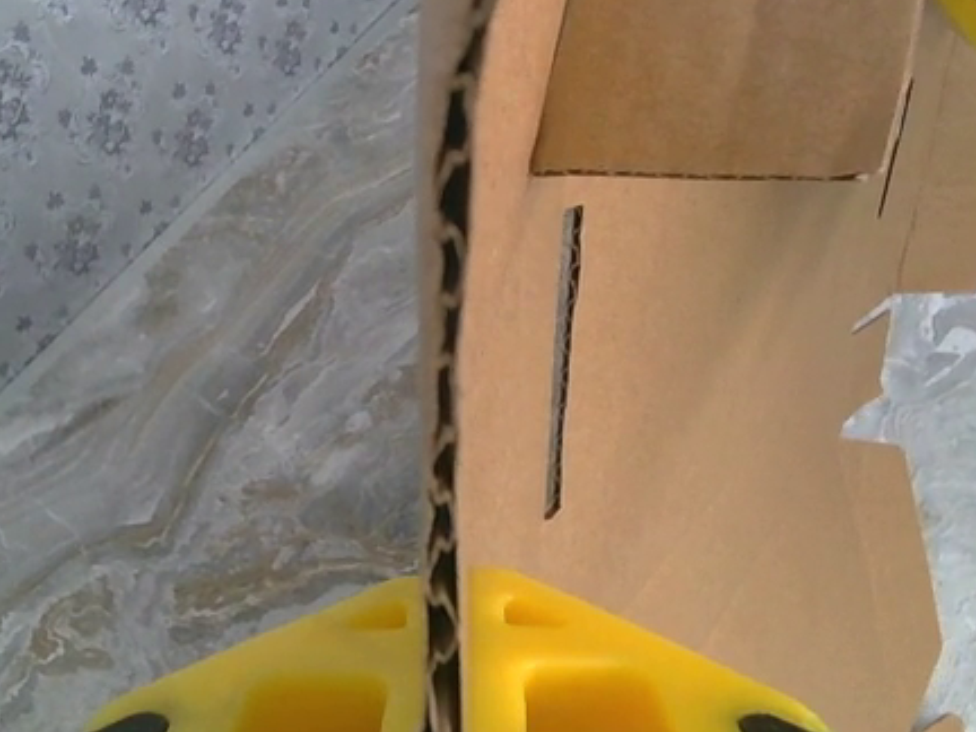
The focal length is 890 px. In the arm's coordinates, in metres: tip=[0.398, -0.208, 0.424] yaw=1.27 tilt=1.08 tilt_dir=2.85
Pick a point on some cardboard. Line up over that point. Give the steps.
Cardboard: at (710, 132)
Going straight down, the gripper lands at: (450, 624)
Offset right in the image ≈ 0.033 m
Offset up in the image ≈ 0.055 m
Image right, in the arm's axes = (cos(yaw), sin(yaw)) = (cos(1.27), sin(1.27)) = (0.296, 0.955)
Image up, in the arm's axes = (-sin(yaw), cos(yaw)) = (-0.955, 0.296)
Move = offset right · image right + offset up · image up = 0.033 · (0.296, 0.955) + 0.055 · (-0.955, 0.296) = (-0.043, 0.048) m
Target = tip + move = (0.398, -0.208) + (-0.043, 0.048) = (0.355, -0.160) m
Length of the move = √((-0.043)² + 0.048²) = 0.064 m
Already lined up (within 0.02 m)? 0.064 ≥ 0.02, so no
